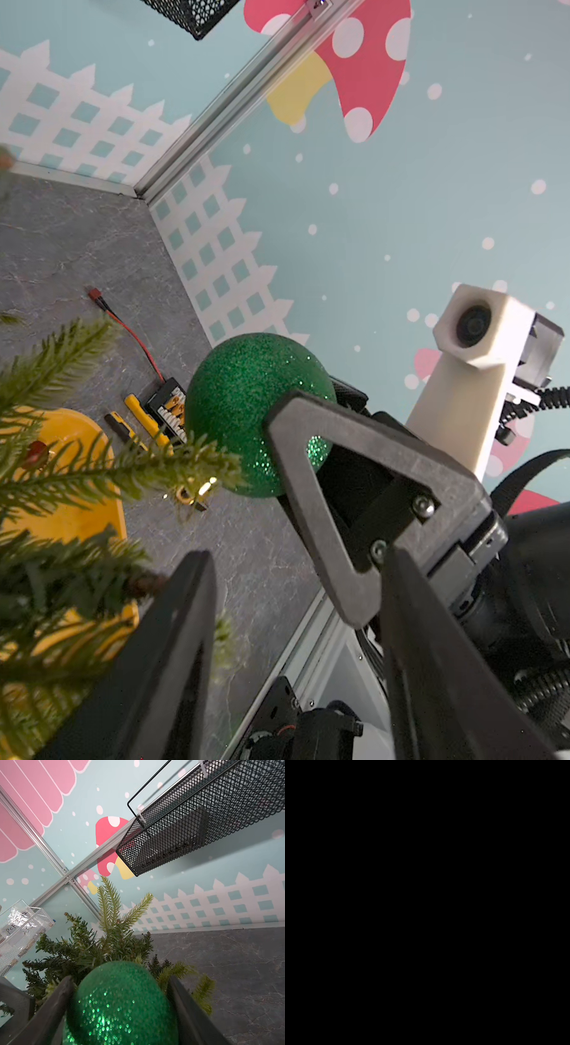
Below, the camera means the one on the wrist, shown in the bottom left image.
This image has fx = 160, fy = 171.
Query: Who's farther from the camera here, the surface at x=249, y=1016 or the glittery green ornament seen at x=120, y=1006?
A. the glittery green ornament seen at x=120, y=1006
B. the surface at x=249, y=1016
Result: B. the surface at x=249, y=1016
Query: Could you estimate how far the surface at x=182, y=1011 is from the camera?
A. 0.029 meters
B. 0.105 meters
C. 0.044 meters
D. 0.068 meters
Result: D. 0.068 meters
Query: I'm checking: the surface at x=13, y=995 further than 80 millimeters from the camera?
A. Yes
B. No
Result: A. Yes
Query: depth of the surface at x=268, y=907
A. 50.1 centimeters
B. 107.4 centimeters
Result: A. 50.1 centimeters
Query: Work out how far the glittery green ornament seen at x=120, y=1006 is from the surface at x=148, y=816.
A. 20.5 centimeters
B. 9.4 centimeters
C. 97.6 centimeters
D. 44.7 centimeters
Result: D. 44.7 centimeters
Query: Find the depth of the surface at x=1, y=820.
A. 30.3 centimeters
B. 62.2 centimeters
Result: B. 62.2 centimeters
